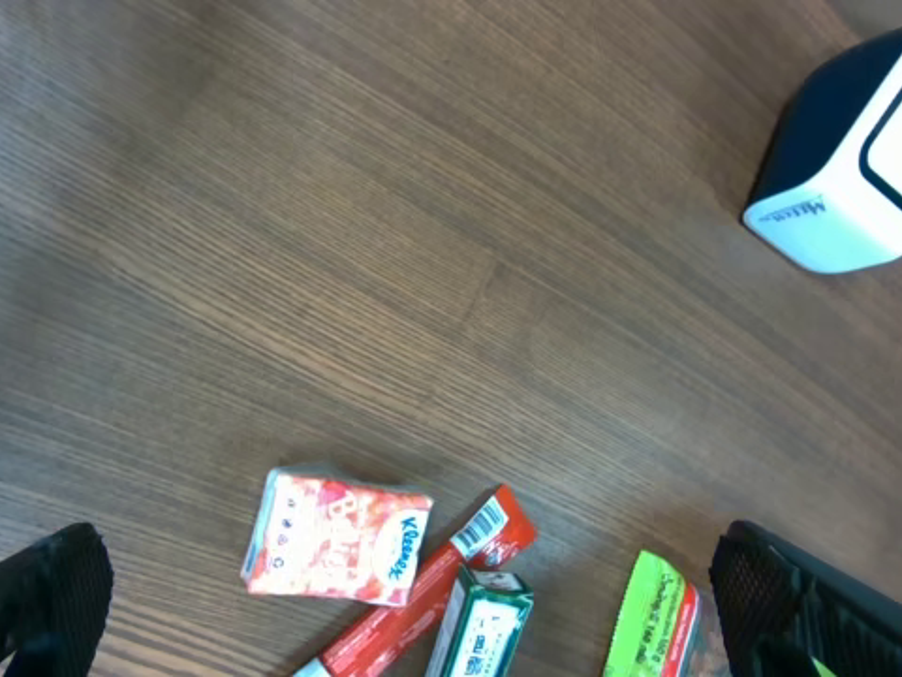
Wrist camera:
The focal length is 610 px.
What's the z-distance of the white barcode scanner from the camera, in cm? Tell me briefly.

Roughly 32.2 cm from the viewpoint.

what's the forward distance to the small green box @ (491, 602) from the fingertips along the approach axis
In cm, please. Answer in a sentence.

I'd say 12.8 cm.

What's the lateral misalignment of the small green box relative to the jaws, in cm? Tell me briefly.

Should be 3.6 cm right.

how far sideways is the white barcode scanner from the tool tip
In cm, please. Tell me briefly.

Maybe 25.6 cm right.

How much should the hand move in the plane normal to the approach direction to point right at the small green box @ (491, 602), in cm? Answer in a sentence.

It's 3.6 cm right and 16.0 cm down in the gripper's frame.

